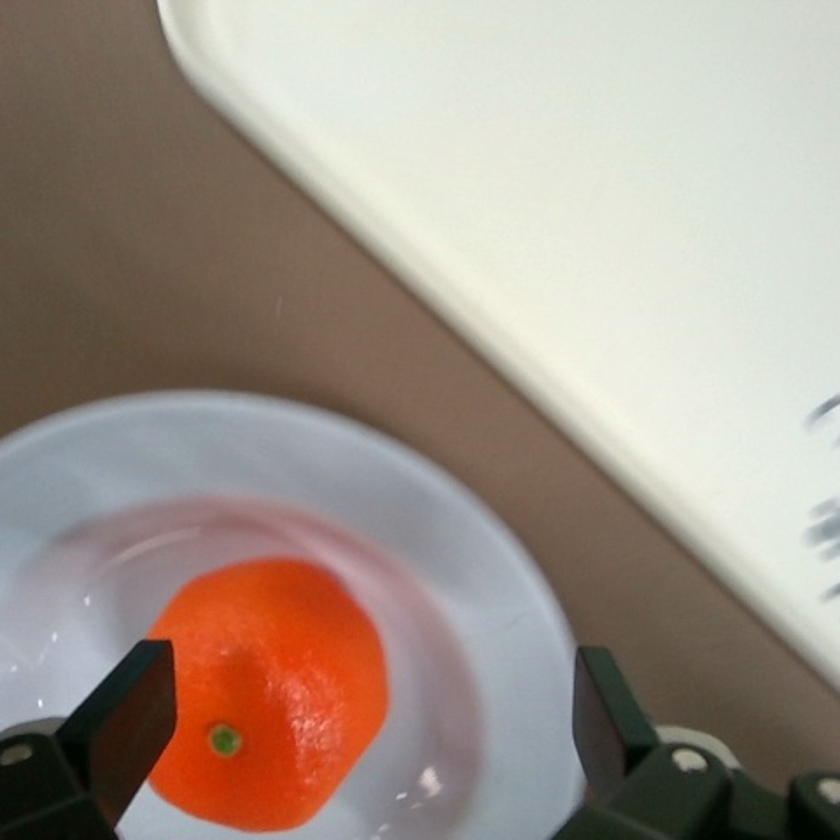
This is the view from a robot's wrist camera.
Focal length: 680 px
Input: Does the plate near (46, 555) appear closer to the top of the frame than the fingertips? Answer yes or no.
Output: Yes.
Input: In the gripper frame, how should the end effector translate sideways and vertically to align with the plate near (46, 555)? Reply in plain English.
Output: It's 100 millimeters left and 21 millimeters up in the gripper's frame.
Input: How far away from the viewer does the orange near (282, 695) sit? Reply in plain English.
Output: It's roughly 170 millimeters from the lens.
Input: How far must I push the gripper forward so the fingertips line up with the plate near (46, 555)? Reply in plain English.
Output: About 38 millimeters.
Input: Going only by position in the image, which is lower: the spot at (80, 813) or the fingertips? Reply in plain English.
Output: The spot at (80, 813) is lower in the image.
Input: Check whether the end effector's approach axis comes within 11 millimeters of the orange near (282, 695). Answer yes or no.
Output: no
